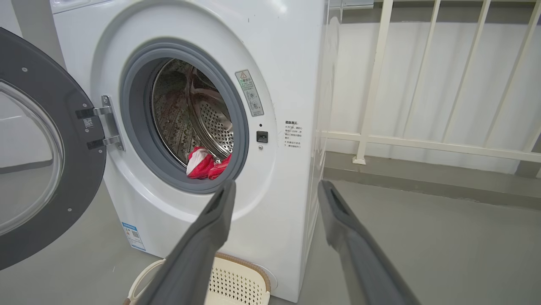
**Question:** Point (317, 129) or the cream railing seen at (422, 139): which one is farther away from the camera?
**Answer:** the cream railing seen at (422, 139)

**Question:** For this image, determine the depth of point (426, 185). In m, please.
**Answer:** 1.069 m

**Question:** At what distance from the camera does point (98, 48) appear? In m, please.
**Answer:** 0.426 m

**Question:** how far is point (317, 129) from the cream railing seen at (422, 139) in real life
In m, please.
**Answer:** 1.161 m

